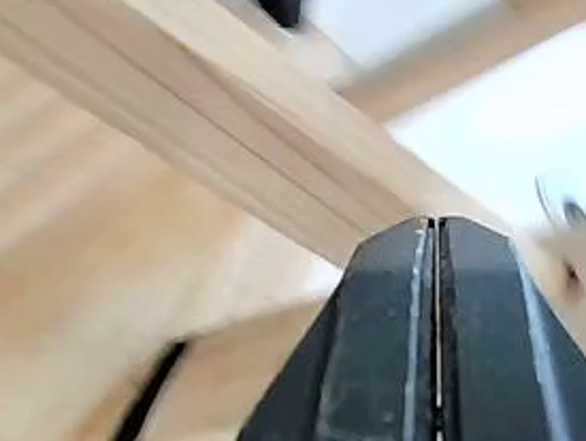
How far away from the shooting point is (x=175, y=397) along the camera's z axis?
0.711 ft

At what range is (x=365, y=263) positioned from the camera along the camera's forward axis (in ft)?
0.259

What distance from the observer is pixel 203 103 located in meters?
0.116

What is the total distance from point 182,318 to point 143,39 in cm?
14.6

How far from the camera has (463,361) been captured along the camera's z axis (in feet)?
0.205

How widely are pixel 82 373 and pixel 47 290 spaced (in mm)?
28

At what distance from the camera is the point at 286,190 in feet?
0.419

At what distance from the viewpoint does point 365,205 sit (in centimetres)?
12.1

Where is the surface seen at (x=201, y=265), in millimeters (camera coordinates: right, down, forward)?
(-33, 16, 253)

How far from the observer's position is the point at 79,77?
0.397 feet

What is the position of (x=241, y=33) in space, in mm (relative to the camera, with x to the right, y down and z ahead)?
(-8, -32, 113)

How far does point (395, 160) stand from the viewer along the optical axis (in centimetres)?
11.9

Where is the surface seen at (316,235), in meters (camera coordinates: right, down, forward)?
(0.005, 0.003, 0.134)

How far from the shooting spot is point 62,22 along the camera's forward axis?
0.367ft
